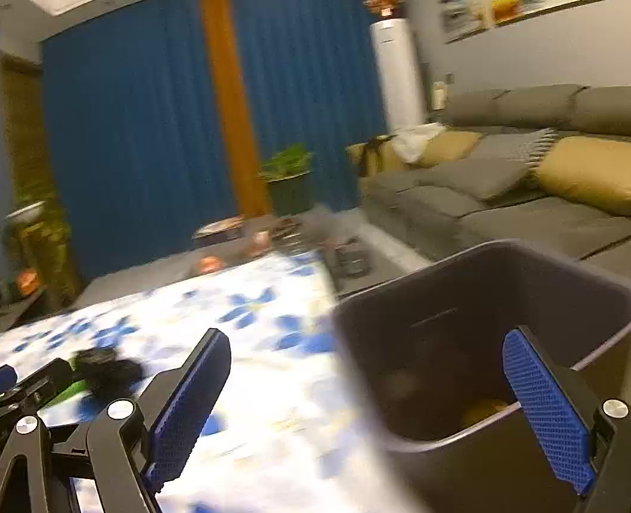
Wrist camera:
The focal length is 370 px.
**Depth ordering question: the point at column 576, row 282 in front of the bin at column 487, row 324 relative to the camera? (Y/N)**
Y

**Depth ordering question: the point at column 194, row 389 in front of the point at column 141, row 170 relative to the camera? (Y/N)**
Y

**Depth ordering question: the point at column 365, row 85 in front of the point at column 544, row 305 relative to the camera? (Y/N)**
N

**Depth ordering question: the point at column 506, row 17 in front of the point at column 584, row 467 relative to the camera? (Y/N)**
N

**In the actual world, the bin at column 487, row 324 is how far from the point at column 365, row 85 (cm)?**
327.7 centimetres

